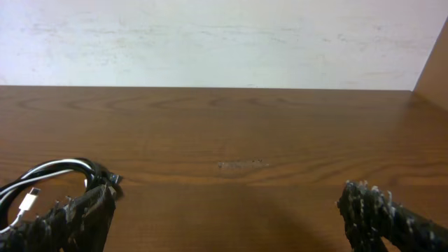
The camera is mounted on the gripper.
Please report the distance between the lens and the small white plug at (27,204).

Measured from the camera, the small white plug at (27,204) is 9.7 in away.

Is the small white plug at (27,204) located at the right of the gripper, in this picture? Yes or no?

no

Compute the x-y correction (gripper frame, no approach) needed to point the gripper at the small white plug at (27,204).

The alignment correction needed for the small white plug at (27,204) in the end effector's frame is 8.4 in left and 4.3 in down.

